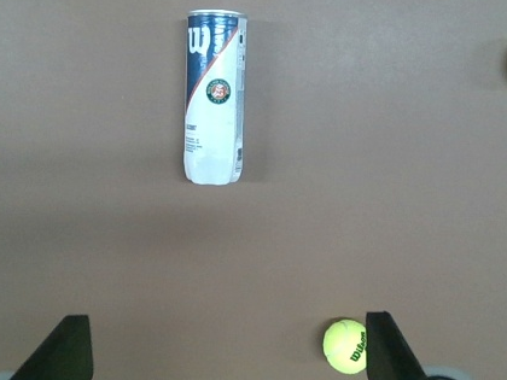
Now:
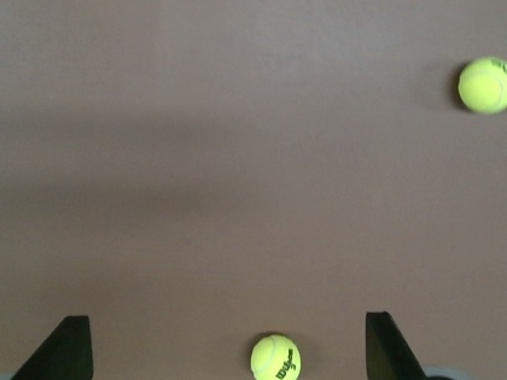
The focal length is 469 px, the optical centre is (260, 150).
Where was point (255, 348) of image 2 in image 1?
[327, 332]
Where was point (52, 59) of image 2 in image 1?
[123, 63]
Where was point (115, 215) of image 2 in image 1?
[186, 207]
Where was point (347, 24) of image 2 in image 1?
[400, 10]
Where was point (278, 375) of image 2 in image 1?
[352, 358]
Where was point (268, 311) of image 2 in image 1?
[337, 296]
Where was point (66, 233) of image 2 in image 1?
[141, 227]
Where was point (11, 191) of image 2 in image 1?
[89, 189]
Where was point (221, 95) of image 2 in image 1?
[282, 87]
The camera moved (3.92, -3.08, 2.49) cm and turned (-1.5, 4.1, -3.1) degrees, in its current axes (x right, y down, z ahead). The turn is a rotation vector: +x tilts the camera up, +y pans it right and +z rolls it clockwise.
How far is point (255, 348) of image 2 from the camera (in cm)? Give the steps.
Match in image 1: (327, 332)
Lens distortion: small
With the camera's turn undone = (327, 332) rotated by (1.5, -4.1, 3.1) degrees = (283, 319)
Shift in y = 319 − 348 = -29 px
Pixels from centre = 319 − 150 = 169 px
Depth = (focal length × move down − pixels from centre × move ahead) ÷ shift = (469 × (-3.08) − 169 × 2.49) ÷ (-29) = (-1444.52 − 420.81) ÷ (-29) = -1865.33 ÷ (-29) = 64.3 cm
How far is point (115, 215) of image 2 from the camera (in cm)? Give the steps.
Match in image 1: (186, 207)
Lens distortion: small
With the camera's turn undone = (186, 207) rotated by (1.5, -4.1, 3.1) degrees = (149, 190)
Shift in x = 149 − 115 = 34 px
Pixels from centre = 149 − 260 = -111 px
Depth = (focal length × move right − pixels from centre × move ahead) ÷ shift = (469 × 3.92 − (-111) × 2.49) ÷ 34 = (1838.48 − (-276.39)) ÷ 34 = 2114.87 ÷ 34 = 62.2 cm
